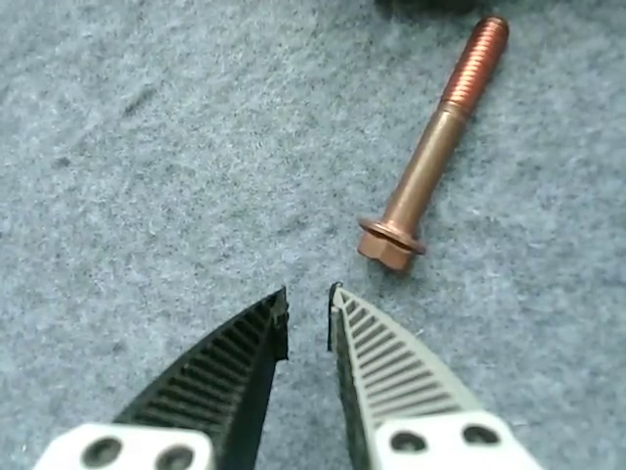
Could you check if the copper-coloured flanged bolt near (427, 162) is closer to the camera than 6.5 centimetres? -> No
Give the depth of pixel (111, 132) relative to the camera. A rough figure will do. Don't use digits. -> Sixteen centimetres
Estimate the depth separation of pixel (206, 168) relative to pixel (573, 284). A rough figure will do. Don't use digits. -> Three centimetres
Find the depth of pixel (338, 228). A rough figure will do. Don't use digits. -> Fourteen centimetres
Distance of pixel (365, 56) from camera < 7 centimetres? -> No
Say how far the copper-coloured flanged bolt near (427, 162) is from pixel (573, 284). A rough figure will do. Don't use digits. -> Five centimetres
